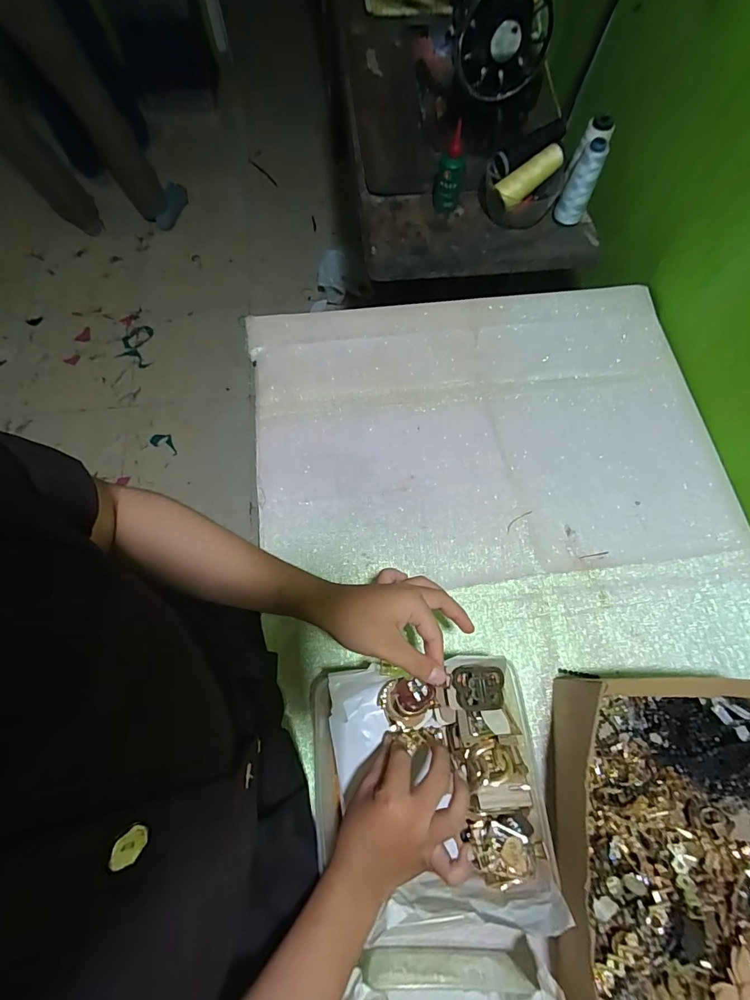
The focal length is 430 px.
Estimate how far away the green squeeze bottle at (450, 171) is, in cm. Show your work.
Endpoints: (461, 118), (441, 213)
Real span: about 15.3 cm
Span in pixels = sqrt((461 - 441)^2 + (213 - 118)^2) = 97 px
Depth = focal length * real span / span in pixels = 430 * 15.3 / 97 = 67.8 cm
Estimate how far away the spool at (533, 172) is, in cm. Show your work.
Endpoints: (499, 199), (563, 153)
Real span: about 12.2 cm
Span in pixels = sqrt((563 - 499)^2 + (199 - 153)^2) = 79 px
Depth = focal length * real span / span in pixels = 430 * 12.2 / 79 = 66.4 cm
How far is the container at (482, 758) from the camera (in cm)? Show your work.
Endpoints: (451, 656), (451, 946)
Real span: about 27.0 cm
Span in pixels = 946 - 656 = 290 px
Depth = focal length * real span / span in pixels = 430 * 27.0 / 290 = 40.0 cm
